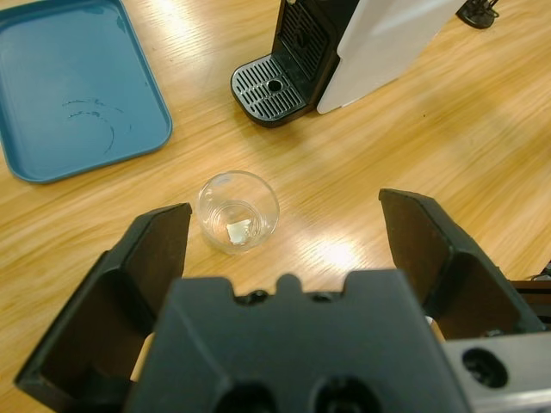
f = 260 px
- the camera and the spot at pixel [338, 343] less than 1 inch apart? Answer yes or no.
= No.
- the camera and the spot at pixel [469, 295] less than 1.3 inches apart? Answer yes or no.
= No.
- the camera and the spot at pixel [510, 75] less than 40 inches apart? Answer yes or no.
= Yes.
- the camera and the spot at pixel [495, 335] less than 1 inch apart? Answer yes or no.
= No.
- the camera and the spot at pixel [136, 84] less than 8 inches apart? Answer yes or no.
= No.
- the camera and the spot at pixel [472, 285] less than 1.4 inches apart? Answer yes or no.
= No.
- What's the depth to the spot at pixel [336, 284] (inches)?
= 12.4
